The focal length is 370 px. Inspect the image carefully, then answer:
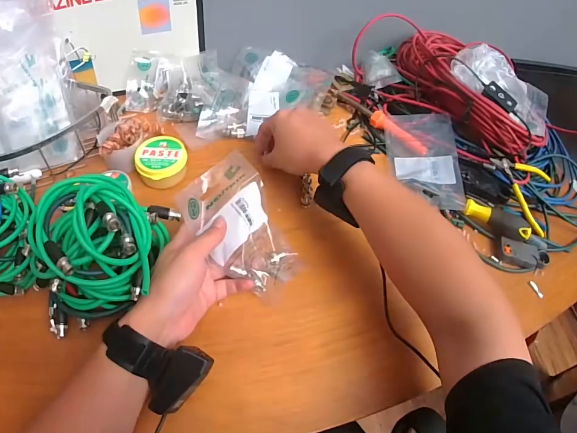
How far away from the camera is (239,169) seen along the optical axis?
42.6 centimetres

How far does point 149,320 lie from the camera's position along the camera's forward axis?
0.297 m

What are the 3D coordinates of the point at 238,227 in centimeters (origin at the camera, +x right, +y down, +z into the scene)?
(-5.3, 1.2, 38.9)

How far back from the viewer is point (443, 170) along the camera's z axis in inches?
20.97

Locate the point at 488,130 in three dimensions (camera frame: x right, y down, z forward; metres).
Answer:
(0.326, -0.126, 0.519)

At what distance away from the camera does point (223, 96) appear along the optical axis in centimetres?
55.7

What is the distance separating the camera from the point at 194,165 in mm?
523

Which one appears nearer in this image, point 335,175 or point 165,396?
point 165,396

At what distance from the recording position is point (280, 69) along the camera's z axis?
0.618 meters

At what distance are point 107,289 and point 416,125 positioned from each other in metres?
0.511

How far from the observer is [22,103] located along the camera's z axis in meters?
0.401

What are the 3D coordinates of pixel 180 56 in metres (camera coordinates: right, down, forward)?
(-0.180, -0.274, 0.570)

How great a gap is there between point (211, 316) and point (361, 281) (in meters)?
0.186

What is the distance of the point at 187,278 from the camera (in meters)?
0.319

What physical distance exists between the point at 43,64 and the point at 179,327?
43.4 centimetres

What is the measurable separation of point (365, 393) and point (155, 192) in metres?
0.379

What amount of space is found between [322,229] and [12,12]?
52.5cm

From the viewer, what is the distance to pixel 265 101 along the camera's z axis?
1.893ft

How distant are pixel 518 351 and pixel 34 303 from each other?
19.65 inches
